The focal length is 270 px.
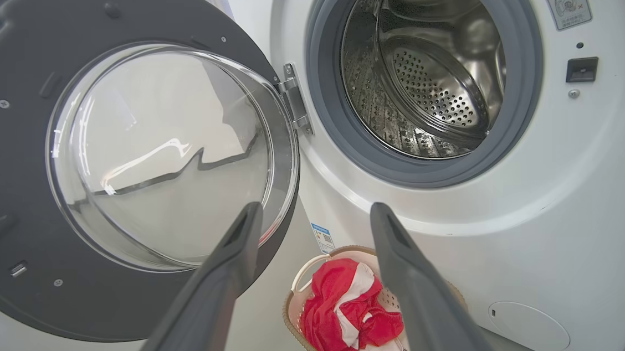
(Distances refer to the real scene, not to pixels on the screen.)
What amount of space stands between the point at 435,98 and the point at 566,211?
41.0cm

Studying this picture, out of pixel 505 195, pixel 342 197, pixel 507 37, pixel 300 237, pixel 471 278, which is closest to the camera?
pixel 507 37

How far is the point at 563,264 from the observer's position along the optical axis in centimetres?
30.8

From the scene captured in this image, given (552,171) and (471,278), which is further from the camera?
(471,278)

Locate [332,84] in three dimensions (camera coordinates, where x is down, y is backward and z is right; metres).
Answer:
(-0.156, -0.459, 0.033)

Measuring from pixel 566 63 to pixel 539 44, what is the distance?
2.8cm

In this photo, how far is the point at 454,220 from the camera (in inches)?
15.88

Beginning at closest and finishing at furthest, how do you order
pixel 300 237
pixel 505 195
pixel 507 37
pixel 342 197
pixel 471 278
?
pixel 507 37 → pixel 505 195 → pixel 471 278 → pixel 342 197 → pixel 300 237

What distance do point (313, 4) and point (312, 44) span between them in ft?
0.174

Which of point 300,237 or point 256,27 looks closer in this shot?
point 256,27

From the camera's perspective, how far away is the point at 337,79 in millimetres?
465

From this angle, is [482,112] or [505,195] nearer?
[505,195]

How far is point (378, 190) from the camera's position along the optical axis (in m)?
0.478

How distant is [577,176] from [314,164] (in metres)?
0.377

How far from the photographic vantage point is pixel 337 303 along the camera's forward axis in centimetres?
46.2

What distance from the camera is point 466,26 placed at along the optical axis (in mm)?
507

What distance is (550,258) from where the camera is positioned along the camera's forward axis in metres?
0.316

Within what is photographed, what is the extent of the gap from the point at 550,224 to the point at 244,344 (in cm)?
57.8

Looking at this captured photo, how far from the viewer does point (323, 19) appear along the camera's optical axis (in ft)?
1.220

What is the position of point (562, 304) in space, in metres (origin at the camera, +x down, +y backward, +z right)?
(0.162, -0.335, 0.312)

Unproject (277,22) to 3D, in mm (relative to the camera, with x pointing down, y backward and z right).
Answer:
(-247, -422, -57)

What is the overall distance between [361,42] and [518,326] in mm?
589

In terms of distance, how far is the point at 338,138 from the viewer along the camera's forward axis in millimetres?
471
